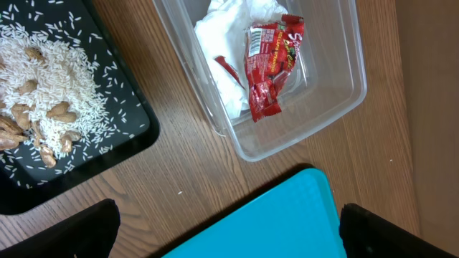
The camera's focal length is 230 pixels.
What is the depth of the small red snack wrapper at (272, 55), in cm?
27.9
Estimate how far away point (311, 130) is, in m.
0.273
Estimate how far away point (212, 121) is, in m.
0.335
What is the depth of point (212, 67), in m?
0.291
